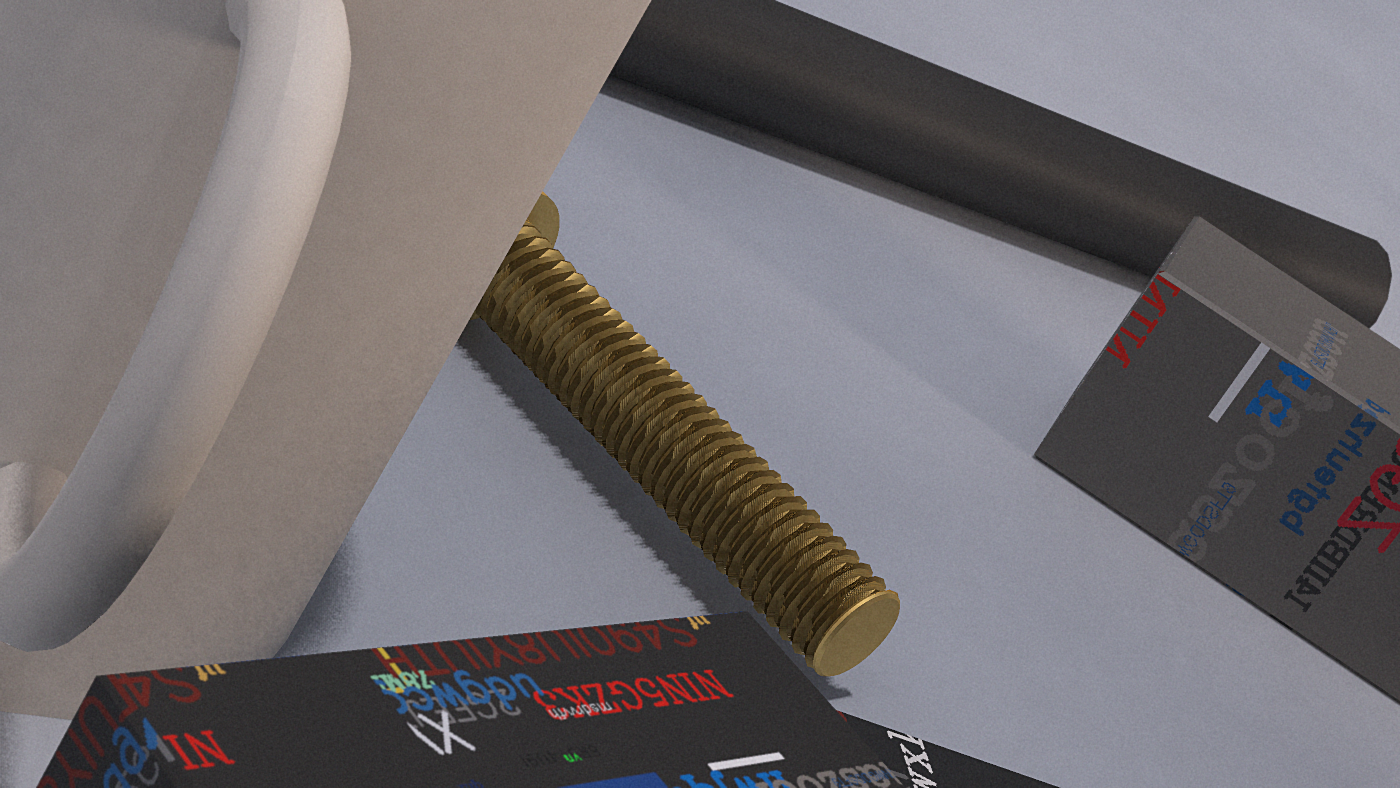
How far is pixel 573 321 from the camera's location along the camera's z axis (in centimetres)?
42.8

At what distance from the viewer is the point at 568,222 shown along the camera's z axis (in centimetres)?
49.9

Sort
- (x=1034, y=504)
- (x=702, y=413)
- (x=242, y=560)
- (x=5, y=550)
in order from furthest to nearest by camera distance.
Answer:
1. (x=1034, y=504)
2. (x=702, y=413)
3. (x=242, y=560)
4. (x=5, y=550)

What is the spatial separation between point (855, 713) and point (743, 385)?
0.085 meters

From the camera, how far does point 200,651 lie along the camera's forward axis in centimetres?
32.9

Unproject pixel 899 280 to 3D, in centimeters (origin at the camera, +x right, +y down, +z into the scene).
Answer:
(3.8, -2.1, 55.4)

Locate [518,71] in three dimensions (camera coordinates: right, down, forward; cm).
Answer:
(-1.8, -3.3, 29.6)

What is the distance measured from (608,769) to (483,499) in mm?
165

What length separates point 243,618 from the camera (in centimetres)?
33.1

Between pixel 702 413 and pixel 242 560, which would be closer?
pixel 242 560

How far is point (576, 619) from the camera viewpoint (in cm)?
39.5

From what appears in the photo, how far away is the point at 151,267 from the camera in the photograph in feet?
0.955

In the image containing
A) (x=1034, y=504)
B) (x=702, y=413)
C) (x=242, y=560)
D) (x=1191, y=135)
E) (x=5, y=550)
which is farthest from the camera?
(x=1191, y=135)

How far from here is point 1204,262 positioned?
1.691 feet

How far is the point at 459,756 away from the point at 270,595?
0.101 m

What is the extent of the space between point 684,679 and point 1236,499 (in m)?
0.262

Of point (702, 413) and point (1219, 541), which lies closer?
point (702, 413)

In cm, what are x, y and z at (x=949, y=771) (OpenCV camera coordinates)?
(3.0, 4.5, 34.9)

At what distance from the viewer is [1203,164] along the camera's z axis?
718mm

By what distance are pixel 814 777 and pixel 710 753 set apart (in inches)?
0.44

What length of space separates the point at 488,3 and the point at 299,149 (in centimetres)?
3.7

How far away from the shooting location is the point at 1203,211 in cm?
61.1
